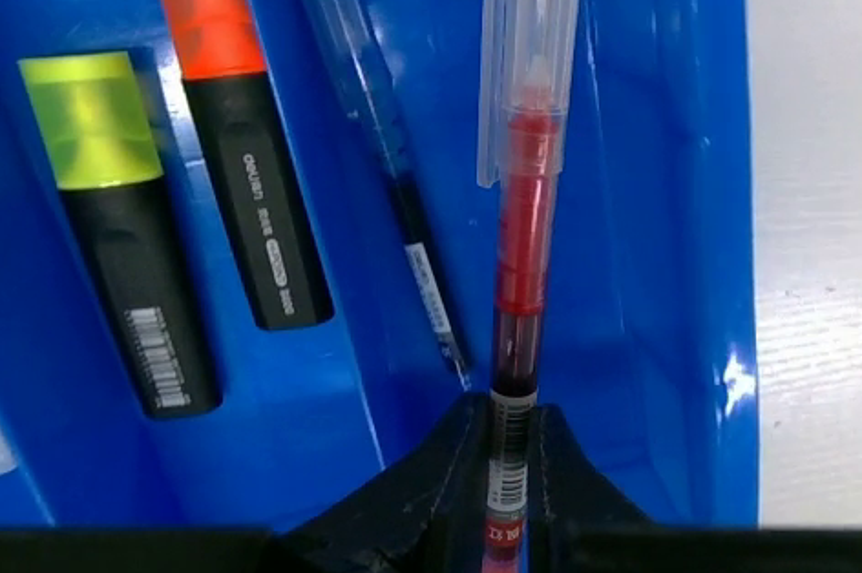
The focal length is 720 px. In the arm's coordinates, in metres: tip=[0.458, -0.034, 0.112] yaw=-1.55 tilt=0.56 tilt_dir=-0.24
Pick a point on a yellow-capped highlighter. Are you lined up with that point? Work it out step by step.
Yellow-capped highlighter: at (84, 97)
Spot straight below the gripper: (476, 293)
Error right in the picture ≈ -0.099 m
Error up in the picture ≈ 0.061 m
Picture right, in the arm's axes = (cos(yaw), sin(yaw)) = (cos(-1.55), sin(-1.55)) = (0.021, -1.000)
Picture up, in the arm's axes = (-sin(yaw), cos(yaw)) = (1.000, 0.021)
Move = error right × picture right + error up × picture up = -0.099 × (0.021, -1.000) + 0.061 × (1.000, 0.021) = (0.059, 0.100) m
Target = tip + move = (0.458, -0.034) + (0.059, 0.100) = (0.517, 0.066) m
Distance to move = √(0.059² + 0.100²) = 0.116 m
Lined up (within 0.02 m)? 0.116 ≥ 0.02, so no
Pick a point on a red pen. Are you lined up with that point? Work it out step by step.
Red pen: at (530, 70)
Spot straight below the gripper: (476, 293)
Error right in the picture ≈ 0.002 m
Error up in the picture ≈ 0.067 m
Picture right, in the arm's axes = (cos(yaw), sin(yaw)) = (cos(-1.55), sin(-1.55)) = (0.021, -1.000)
Picture up, in the arm's axes = (-sin(yaw), cos(yaw)) = (1.000, 0.021)
Move = error right × picture right + error up × picture up = 0.002 × (0.021, -1.000) + 0.067 × (1.000, 0.021) = (0.067, -0.001) m
Target = tip + move = (0.458, -0.034) + (0.067, -0.001) = (0.525, -0.035) m
Distance to move = √(0.067² + (-0.001)²) = 0.067 m
Lined up (within 0.02 m)? 0.067 ≥ 0.02, so no
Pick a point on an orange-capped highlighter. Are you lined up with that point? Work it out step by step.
Orange-capped highlighter: at (205, 6)
Spot straight below the gripper: (476, 293)
Error right in the picture ≈ -0.066 m
Error up in the picture ≈ 0.082 m
Picture right, in the arm's axes = (cos(yaw), sin(yaw)) = (cos(-1.55), sin(-1.55)) = (0.021, -1.000)
Picture up, in the arm's axes = (-sin(yaw), cos(yaw)) = (1.000, 0.021)
Move = error right × picture right + error up × picture up = -0.066 × (0.021, -1.000) + 0.082 × (1.000, 0.021) = (0.081, 0.068) m
Target = tip + move = (0.458, -0.034) + (0.081, 0.068) = (0.539, 0.034) m
Distance to move = √(0.081² + 0.068²) = 0.106 m
Lined up (within 0.02 m)? 0.106 ≥ 0.02, so no
